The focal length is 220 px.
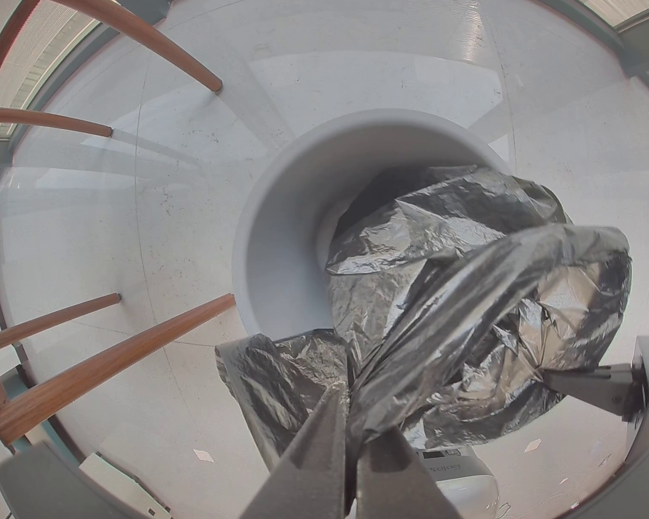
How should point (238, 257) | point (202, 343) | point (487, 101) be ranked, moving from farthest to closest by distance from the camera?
point (202, 343), point (487, 101), point (238, 257)

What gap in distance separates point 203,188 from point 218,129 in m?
0.115

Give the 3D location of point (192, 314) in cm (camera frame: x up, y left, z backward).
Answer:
(-8.2, 20.5, -31.2)

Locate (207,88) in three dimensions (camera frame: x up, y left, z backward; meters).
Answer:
(0.344, 0.241, -0.356)

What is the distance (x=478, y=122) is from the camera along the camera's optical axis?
31.2 cm

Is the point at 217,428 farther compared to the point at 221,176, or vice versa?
the point at 217,428

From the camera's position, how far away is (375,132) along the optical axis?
0.131m

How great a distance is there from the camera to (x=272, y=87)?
1.133 feet

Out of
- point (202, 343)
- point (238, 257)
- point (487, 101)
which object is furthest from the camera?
point (202, 343)

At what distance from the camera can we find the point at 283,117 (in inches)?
13.93

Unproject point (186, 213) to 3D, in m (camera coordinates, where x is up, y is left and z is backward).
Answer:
(0.094, 0.275, -0.403)

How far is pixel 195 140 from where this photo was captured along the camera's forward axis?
376mm

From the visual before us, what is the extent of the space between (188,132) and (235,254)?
15.64 inches

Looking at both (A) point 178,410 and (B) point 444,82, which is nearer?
(B) point 444,82

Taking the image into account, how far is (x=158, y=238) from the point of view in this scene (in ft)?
1.378

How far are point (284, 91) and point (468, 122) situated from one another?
0.336m

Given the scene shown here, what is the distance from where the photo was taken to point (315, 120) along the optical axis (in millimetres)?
349

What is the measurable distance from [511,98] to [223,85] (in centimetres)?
56.5

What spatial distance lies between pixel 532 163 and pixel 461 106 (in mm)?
181

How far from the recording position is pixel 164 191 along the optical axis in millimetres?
401

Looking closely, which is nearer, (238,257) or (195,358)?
(238,257)

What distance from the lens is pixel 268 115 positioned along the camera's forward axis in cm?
35.5

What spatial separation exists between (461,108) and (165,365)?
0.886 m
